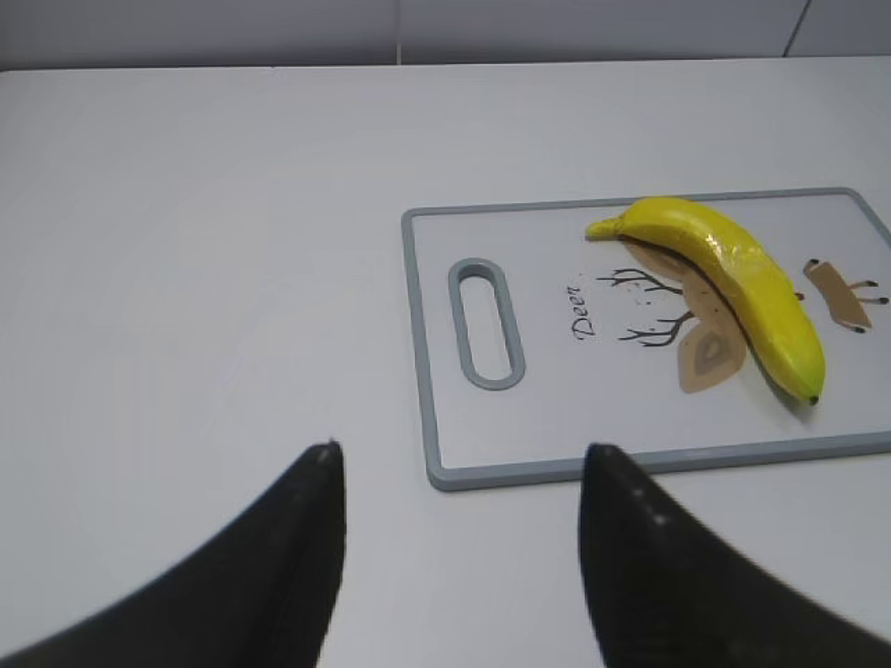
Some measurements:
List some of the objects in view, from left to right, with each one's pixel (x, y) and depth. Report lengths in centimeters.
1. white cutting board: [582, 384], 42.0 cm
2. yellow banana: [762, 297], 42.7 cm

